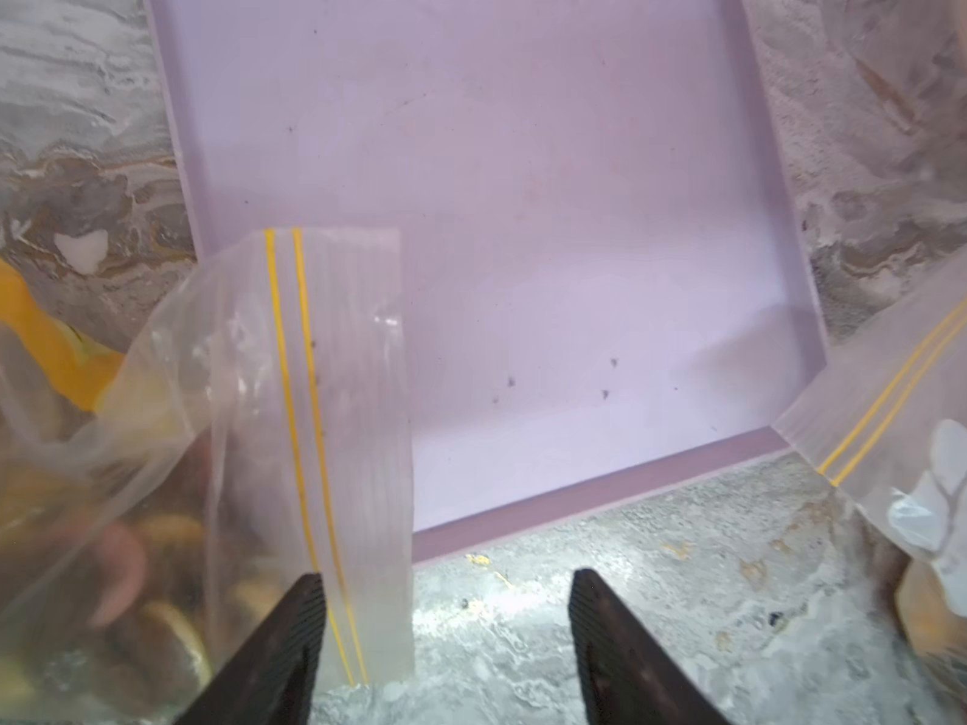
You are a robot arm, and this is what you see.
what side of the ziploc bag at pixel (914, 421) is the gripper on, horizontally speaking, in this image?
1: left
2: right
Answer: 1
To move the lilac tray at pixel (553, 135) onto the spot where the ziploc bag at pixel (914, 421) is, which way and how far in camera left/right, up/down and forward/back?
1: 13.6 cm left; 12.4 cm down; 3.3 cm back
2: 13.6 cm right; 12.4 cm down; 3.3 cm back
3: 13.6 cm left; 12.4 cm up; 3.3 cm back
4: 13.6 cm right; 12.4 cm up; 3.3 cm back
Answer: 2
